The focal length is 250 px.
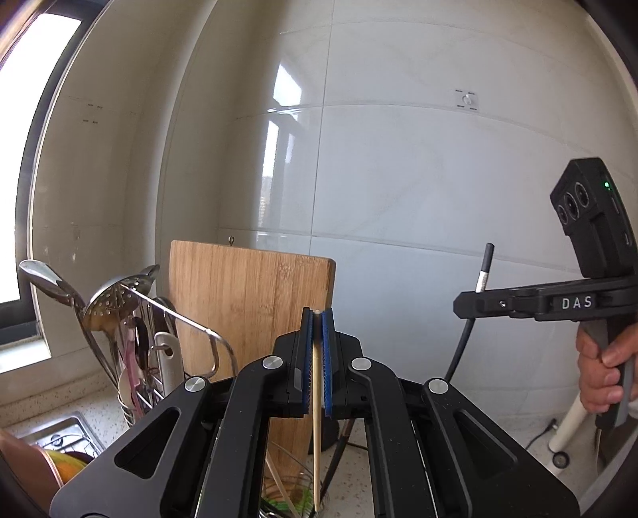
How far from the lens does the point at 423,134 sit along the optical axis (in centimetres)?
41.8

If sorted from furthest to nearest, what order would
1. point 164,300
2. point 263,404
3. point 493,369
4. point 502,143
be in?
point 493,369 → point 502,143 → point 164,300 → point 263,404

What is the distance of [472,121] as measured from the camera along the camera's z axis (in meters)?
0.375

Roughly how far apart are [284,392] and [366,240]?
0.435m

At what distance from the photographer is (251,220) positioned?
57.0cm

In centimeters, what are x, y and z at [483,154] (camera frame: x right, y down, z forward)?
(34.2, -21.2, 37.9)

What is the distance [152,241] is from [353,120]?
1.619ft

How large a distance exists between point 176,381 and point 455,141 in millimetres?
571

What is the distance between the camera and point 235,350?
0.262m

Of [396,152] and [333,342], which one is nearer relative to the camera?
[333,342]

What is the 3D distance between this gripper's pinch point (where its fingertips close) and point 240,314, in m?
0.152

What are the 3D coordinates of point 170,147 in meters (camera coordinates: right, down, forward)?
(-0.305, -0.238, 0.419)

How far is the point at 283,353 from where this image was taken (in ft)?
0.293

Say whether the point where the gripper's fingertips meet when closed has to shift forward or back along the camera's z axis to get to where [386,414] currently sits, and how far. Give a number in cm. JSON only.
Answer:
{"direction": "back", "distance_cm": 7.4}

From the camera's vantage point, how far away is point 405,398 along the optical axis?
66mm

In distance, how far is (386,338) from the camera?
0.488 m

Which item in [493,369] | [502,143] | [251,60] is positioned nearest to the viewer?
[502,143]

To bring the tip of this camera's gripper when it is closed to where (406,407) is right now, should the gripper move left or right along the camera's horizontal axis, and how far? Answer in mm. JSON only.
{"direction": "right", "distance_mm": 26}

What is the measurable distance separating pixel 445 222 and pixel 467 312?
0.338m

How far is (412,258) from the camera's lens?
1.495 ft

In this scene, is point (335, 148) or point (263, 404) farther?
point (335, 148)

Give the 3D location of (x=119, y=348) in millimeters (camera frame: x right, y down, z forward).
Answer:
(-235, 107, 214)

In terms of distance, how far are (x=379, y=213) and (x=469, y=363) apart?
0.383m

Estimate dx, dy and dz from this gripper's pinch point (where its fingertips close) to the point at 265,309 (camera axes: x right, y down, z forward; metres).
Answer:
(-0.050, 0.016, 0.114)

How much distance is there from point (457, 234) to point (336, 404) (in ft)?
1.489

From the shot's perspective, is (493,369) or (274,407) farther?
(493,369)

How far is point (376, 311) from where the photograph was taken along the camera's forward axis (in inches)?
19.28
